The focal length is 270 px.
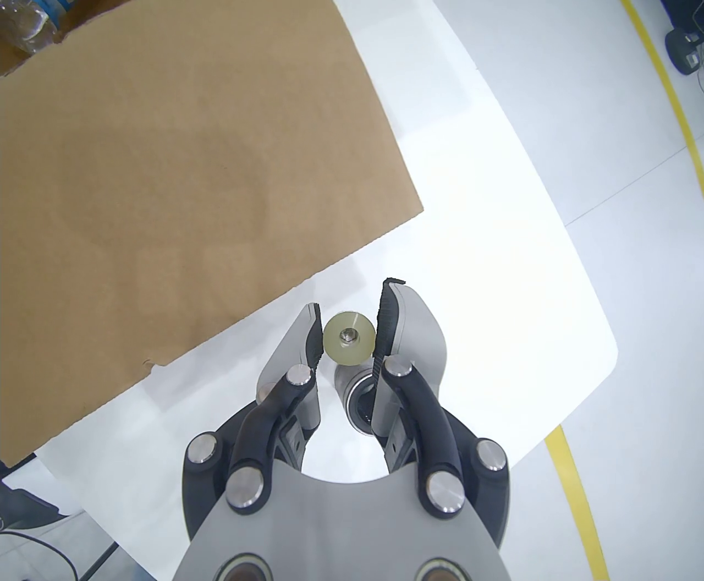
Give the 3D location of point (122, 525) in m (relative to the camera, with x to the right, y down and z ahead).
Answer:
(-0.211, 0.214, 0.232)

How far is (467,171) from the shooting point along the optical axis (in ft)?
0.939

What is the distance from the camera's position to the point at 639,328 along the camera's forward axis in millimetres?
1157

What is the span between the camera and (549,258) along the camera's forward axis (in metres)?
0.309

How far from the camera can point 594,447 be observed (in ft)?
3.716

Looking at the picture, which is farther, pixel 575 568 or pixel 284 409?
pixel 575 568

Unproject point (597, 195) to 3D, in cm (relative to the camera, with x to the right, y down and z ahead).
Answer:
(106.7, -42.2, 109.3)

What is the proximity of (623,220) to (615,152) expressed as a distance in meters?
0.309

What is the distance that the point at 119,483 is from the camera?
231 millimetres

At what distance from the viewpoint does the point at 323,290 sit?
262 mm

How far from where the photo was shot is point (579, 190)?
107.5 cm

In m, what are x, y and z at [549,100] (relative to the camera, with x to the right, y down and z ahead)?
(0.833, -0.805, 1.041)

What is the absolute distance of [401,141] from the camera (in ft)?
0.891

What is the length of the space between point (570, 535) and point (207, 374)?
1.743 metres

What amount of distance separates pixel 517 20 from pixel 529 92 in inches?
13.05

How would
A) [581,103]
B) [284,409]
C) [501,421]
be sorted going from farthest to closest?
[581,103]
[501,421]
[284,409]

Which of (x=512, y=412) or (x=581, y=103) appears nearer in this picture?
(x=512, y=412)

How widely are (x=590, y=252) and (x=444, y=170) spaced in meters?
1.228

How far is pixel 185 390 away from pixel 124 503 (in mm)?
119

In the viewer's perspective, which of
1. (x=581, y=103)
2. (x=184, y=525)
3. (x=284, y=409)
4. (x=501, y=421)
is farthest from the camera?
(x=581, y=103)

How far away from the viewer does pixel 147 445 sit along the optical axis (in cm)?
23.6

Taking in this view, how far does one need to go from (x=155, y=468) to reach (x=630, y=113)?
6.614 feet
